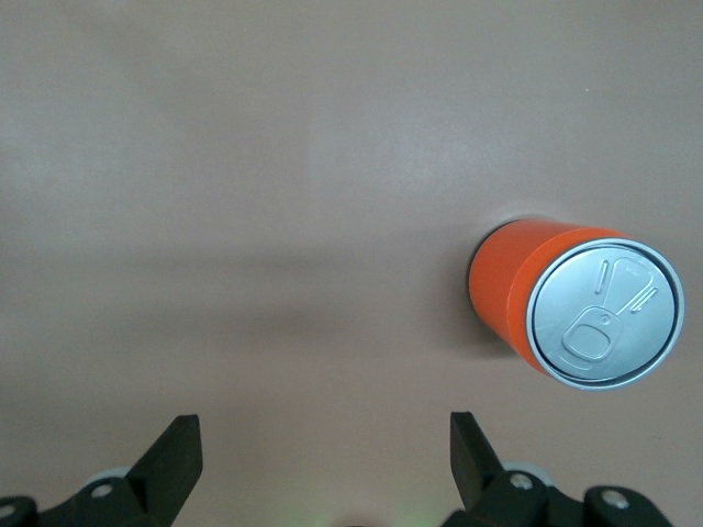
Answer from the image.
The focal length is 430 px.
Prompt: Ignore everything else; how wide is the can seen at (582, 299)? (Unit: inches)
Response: 6.5 in.

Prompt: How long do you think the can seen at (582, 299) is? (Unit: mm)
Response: 250 mm.

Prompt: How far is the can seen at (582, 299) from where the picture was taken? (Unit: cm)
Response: 43.6 cm.

